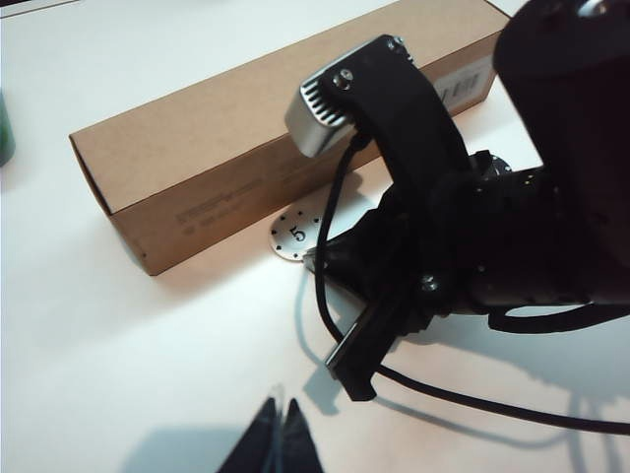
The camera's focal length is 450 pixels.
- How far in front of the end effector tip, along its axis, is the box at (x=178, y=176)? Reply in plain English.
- 156 mm along the approach axis.
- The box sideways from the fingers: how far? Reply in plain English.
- Should be 68 mm left.
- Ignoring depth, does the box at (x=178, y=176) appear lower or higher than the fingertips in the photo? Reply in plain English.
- In the photo, the box at (x=178, y=176) appears higher than the fingertips.
